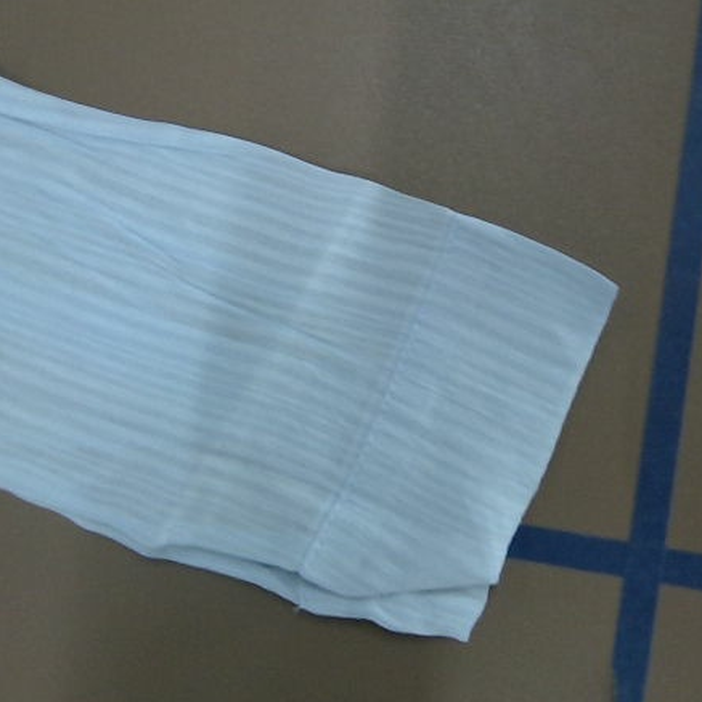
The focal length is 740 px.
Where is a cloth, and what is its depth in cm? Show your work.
Position in the image: (280, 373)
Opposite edges: (113, 537), (247, 143)
Size in the image = √((247 − 113)² + (537 − 143)²) = 416 px
Actual size ≈ 12.2 cm
Depth = focal length × actual size ÷ size in the image = 740 × 12.2 ÷ 416 = 21.7 cm
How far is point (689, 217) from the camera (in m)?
0.213
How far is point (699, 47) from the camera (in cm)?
21.5
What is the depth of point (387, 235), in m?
0.218
